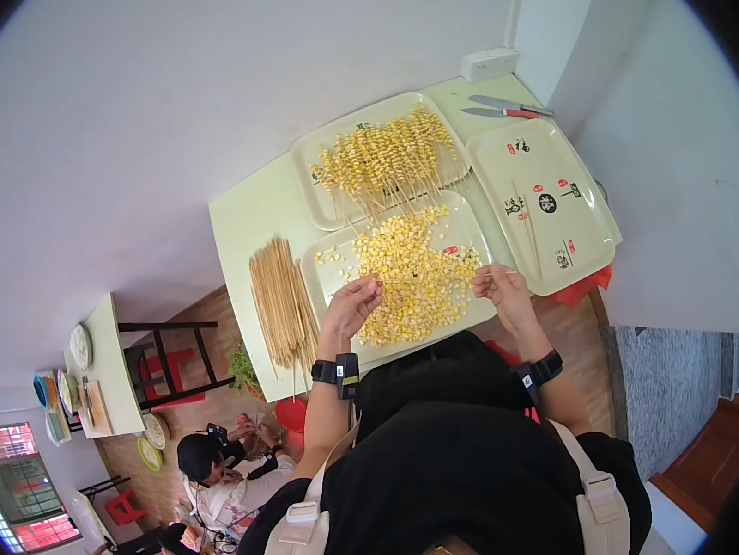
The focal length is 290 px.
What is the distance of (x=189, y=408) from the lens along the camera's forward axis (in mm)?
1472

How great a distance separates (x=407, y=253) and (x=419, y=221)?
0.073 meters

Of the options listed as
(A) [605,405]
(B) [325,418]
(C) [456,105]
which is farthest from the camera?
(A) [605,405]

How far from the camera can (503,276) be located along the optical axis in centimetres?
39.5

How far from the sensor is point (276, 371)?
2.015 ft

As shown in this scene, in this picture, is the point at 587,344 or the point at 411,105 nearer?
the point at 411,105

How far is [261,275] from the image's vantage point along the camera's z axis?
64.0cm

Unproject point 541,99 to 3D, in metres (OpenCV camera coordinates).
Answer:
(0.459, -0.467, 0.537)

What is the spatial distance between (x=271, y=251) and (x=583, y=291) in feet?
3.593

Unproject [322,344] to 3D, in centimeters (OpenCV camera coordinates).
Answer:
(-7.5, 10.6, 43.8)

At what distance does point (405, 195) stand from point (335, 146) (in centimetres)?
21.7

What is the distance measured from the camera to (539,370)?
0.351 metres

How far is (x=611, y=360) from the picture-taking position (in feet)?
2.928

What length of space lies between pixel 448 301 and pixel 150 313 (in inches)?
49.43

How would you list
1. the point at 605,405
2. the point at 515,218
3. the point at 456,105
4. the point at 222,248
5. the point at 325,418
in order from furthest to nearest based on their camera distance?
the point at 605,405 → the point at 222,248 → the point at 456,105 → the point at 515,218 → the point at 325,418

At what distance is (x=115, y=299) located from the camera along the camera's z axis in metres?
0.858

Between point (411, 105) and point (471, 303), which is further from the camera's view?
point (411, 105)

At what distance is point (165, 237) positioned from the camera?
0.760 metres

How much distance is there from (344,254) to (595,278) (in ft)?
3.030

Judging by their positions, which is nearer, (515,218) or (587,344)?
(515,218)

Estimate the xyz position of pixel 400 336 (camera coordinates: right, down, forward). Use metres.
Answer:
(0.064, 0.118, 0.563)

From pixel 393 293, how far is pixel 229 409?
1.424m

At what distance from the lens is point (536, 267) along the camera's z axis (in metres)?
0.530
